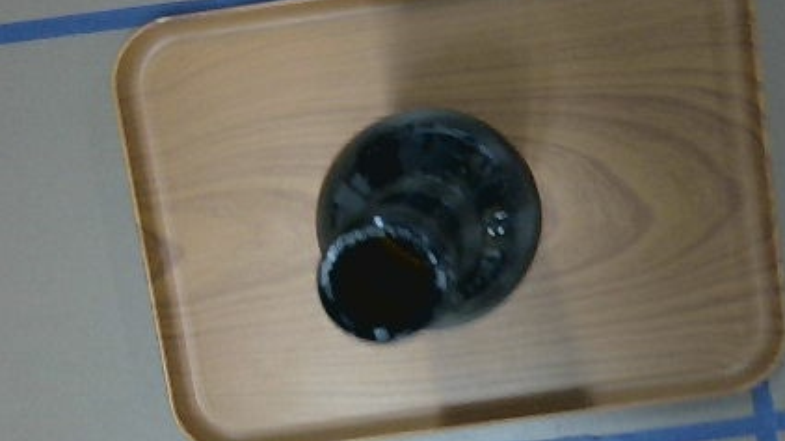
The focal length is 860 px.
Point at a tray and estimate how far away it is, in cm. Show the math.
Location: (661, 114)
Opposite edges: (143, 243), (766, 159)
Size in pixels = √((766 − 143)² + (243 − 159)²) = 629 px
Actual size ≈ 31.6 cm
Depth = focal length × actual size / size in pixels = 860 × 31.6 / 629 = 43.2 cm
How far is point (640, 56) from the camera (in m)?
0.42
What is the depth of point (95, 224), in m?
0.44
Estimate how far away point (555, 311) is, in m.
0.43
